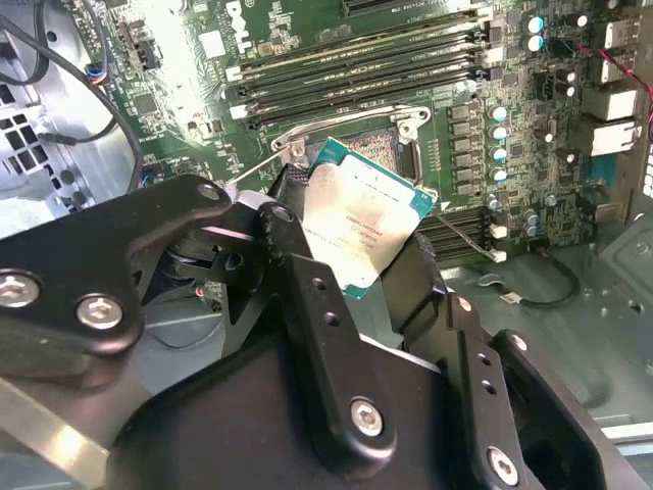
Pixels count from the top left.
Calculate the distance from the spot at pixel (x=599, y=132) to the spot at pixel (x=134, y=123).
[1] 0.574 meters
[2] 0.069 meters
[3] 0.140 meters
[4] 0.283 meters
4
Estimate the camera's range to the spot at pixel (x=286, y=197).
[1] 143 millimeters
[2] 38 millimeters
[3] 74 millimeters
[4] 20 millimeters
1
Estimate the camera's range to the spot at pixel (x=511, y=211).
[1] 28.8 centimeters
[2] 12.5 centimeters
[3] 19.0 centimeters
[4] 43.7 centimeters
1
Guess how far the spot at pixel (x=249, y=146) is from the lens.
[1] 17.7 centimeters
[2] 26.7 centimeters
2
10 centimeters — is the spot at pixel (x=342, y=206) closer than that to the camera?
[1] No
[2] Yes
1
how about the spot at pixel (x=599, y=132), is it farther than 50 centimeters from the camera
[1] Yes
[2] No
2
